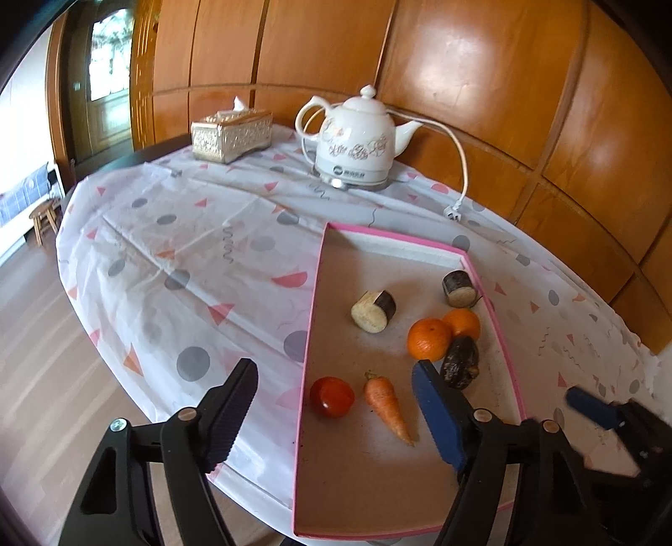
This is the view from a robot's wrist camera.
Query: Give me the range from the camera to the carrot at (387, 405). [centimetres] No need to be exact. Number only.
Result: 17
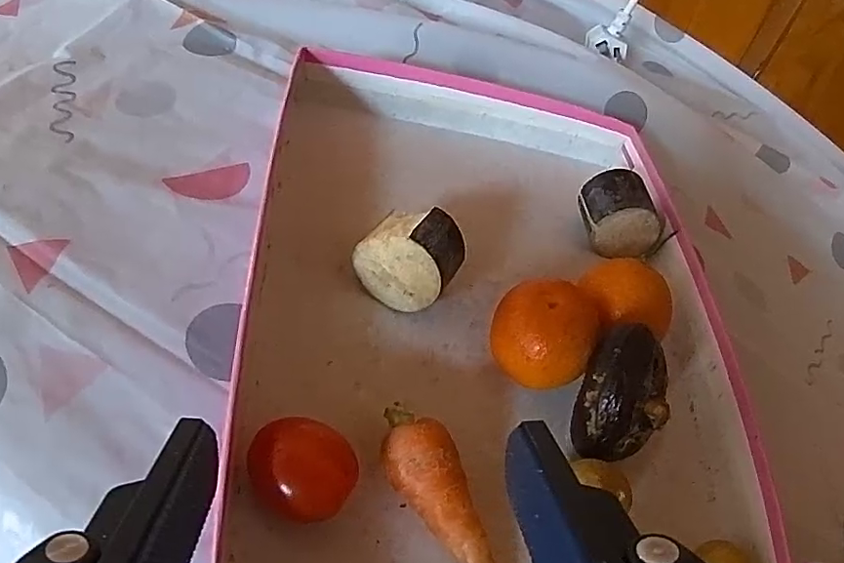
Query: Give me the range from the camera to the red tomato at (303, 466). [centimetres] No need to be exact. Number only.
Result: 15
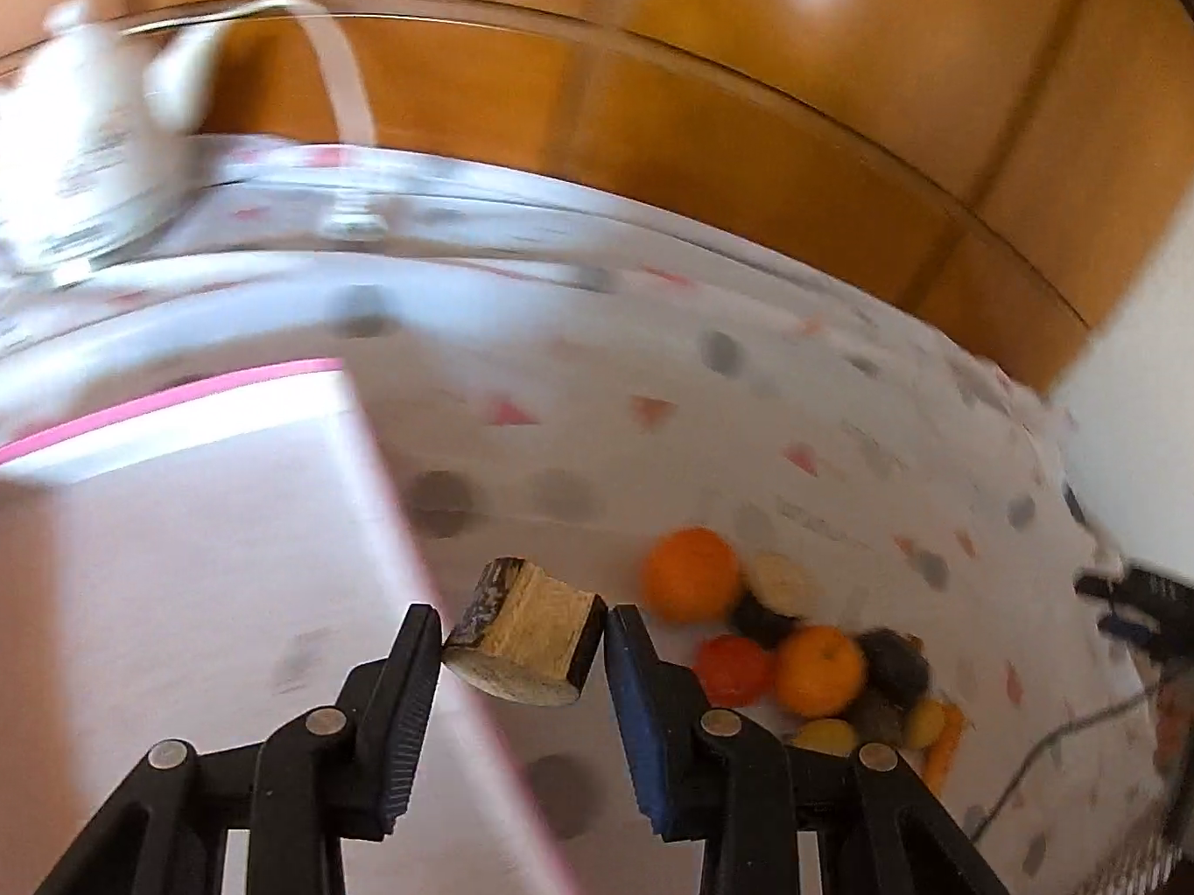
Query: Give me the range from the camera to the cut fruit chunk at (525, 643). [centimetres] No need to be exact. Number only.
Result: 11
